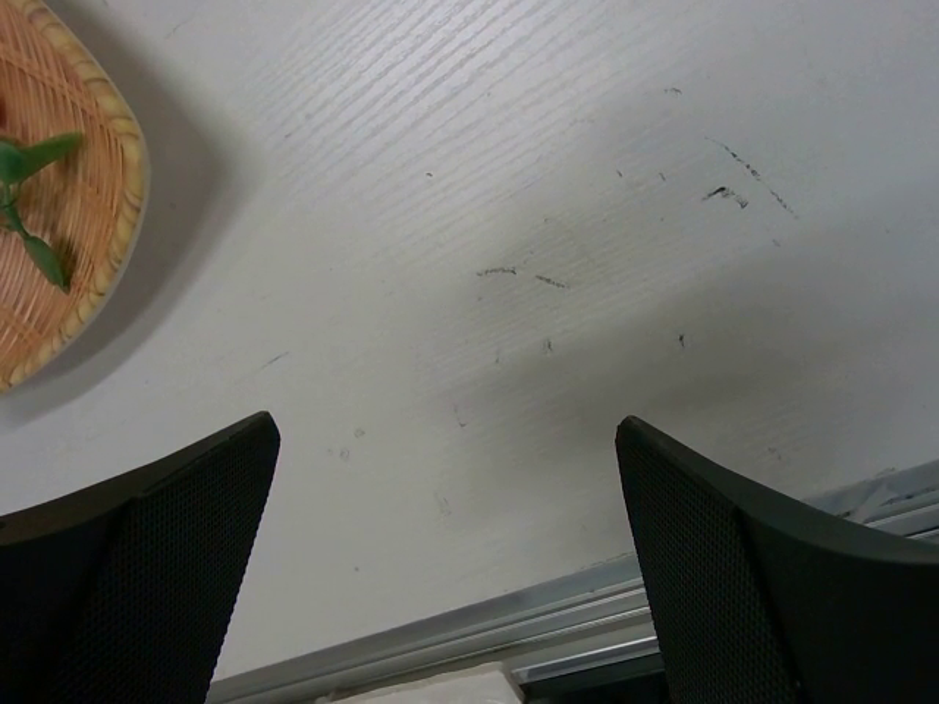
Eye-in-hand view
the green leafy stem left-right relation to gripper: left
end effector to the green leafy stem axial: 122 mm
